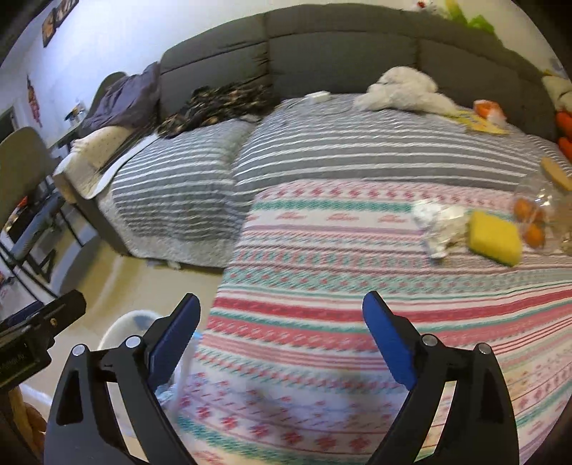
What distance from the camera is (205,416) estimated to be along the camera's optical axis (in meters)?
0.148

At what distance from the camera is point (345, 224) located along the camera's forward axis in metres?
0.282

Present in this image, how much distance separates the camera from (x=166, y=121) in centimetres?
67.4

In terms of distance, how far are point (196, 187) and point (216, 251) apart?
7.64 inches

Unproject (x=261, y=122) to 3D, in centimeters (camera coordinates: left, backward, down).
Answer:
(5.8, -59.1, -33.9)

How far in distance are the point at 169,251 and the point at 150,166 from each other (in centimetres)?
27.6

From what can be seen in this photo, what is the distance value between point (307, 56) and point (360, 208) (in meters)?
0.686

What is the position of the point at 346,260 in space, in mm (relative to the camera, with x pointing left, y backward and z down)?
(-75, -245, 28)

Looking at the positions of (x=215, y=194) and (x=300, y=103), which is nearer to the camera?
(x=215, y=194)

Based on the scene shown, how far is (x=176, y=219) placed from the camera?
1.630 feet

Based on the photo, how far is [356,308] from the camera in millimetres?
203

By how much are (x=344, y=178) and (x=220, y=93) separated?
57.6cm

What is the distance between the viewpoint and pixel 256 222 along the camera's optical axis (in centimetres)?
31.9

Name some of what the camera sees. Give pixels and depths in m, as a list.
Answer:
- patterned cloth (357, 279): 0.226 m

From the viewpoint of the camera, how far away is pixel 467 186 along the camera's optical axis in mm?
281

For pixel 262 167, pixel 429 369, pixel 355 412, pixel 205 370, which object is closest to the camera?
pixel 429 369

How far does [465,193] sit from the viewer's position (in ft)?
0.880

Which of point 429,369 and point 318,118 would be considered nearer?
point 429,369
